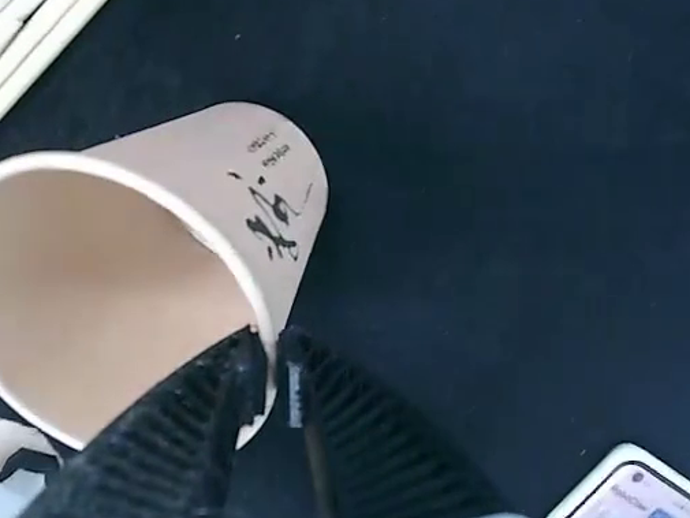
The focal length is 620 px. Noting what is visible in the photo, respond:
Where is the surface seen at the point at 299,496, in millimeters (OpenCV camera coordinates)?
(-19, 97, 253)

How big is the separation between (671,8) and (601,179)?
0.059 metres

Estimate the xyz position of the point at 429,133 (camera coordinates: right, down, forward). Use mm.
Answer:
(29, -43, 212)

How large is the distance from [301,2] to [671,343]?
7.60 inches

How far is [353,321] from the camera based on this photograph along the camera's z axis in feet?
0.758

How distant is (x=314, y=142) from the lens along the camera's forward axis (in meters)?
0.207

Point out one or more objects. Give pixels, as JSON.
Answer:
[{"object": "paper cup", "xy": [118, 275]}]

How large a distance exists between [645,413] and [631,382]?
0.018 meters

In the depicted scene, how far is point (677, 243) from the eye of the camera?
241 millimetres

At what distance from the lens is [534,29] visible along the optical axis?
207mm

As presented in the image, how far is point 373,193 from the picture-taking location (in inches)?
8.50

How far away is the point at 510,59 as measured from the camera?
20.9 cm

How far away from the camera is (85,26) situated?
18.4 cm

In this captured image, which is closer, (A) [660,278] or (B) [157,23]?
(B) [157,23]

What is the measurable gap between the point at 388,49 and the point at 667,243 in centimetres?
12.9

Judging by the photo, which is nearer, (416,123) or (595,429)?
(416,123)

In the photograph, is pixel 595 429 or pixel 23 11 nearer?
pixel 23 11

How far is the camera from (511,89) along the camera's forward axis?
0.212 meters
